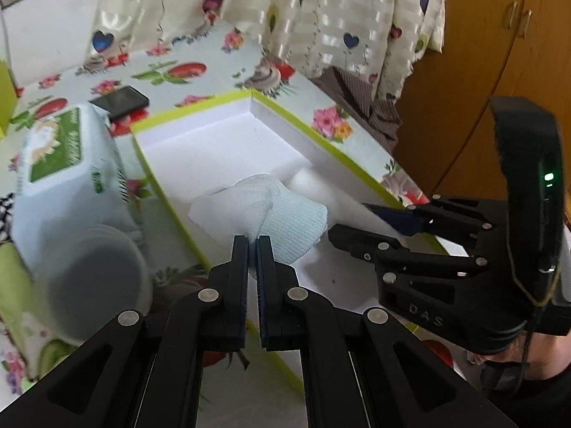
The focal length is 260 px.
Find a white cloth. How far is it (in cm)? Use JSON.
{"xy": [255, 208], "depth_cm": 12.5}
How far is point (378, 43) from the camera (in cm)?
61.2
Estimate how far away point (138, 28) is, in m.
0.41
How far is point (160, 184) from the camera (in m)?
0.23
